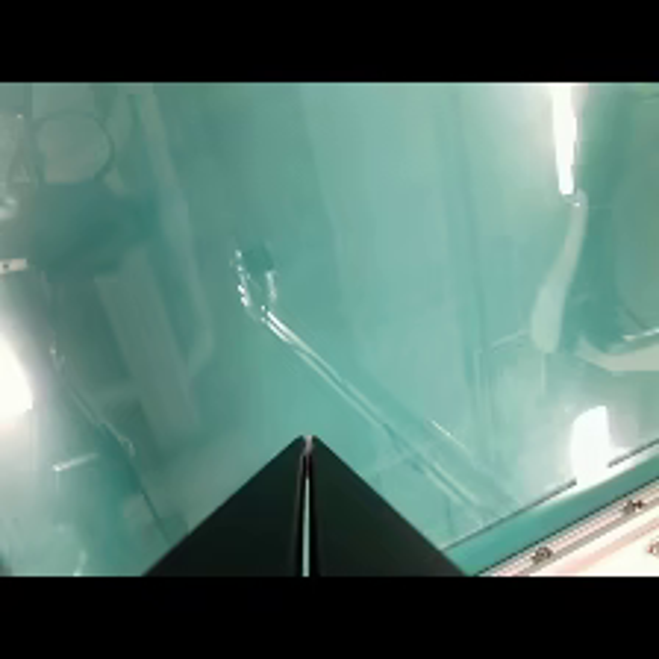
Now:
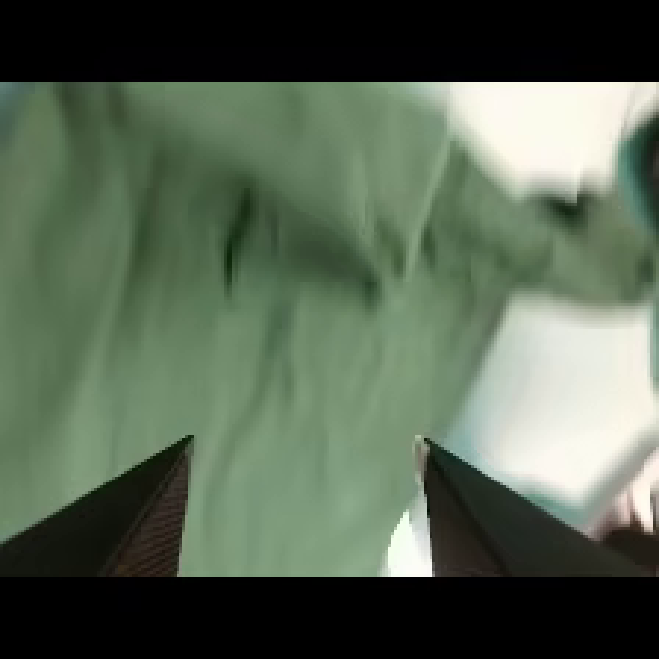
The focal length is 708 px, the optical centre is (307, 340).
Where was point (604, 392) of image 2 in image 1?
out of view
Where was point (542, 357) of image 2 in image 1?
out of view
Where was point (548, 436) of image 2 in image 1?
out of view
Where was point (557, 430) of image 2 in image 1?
out of view
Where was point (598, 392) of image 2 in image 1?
out of view
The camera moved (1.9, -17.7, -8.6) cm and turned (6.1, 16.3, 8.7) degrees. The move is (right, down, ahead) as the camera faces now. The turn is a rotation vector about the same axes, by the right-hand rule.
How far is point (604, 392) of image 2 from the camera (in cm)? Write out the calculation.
Same point in image 1: out of view, so can't triangulate
Depth by eye ≈ 68.3 cm
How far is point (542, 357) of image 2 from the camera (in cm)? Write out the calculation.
Same point in image 1: out of view, so can't triangulate
Depth by eye ≈ 60.6 cm
